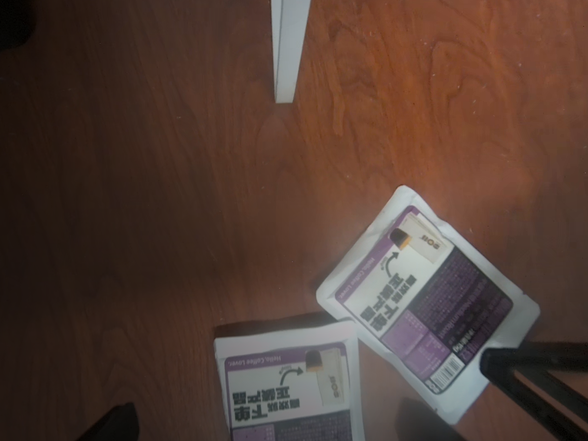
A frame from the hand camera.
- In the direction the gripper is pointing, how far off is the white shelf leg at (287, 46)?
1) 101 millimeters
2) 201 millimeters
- 1
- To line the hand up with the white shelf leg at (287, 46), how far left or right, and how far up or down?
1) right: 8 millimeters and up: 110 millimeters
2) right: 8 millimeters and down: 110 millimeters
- 1
